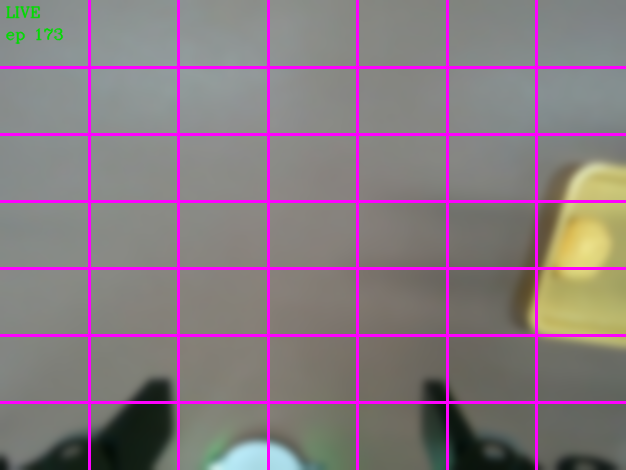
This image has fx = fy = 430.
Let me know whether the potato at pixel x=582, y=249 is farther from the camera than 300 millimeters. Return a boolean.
True
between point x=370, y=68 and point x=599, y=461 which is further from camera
That would be point x=370, y=68.
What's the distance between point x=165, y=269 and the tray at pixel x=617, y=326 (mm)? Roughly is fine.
approx 713 millimeters
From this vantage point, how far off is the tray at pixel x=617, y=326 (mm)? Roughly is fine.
Estimated at 650 millimeters.
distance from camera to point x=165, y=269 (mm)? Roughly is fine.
655 millimeters or so.
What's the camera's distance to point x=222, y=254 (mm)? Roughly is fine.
It's roughly 645 millimeters from the lens.
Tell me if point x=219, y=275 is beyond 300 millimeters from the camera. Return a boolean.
True
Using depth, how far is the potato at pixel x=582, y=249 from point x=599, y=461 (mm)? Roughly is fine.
581 millimeters or so.
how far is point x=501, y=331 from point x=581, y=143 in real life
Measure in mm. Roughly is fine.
~300 millimeters
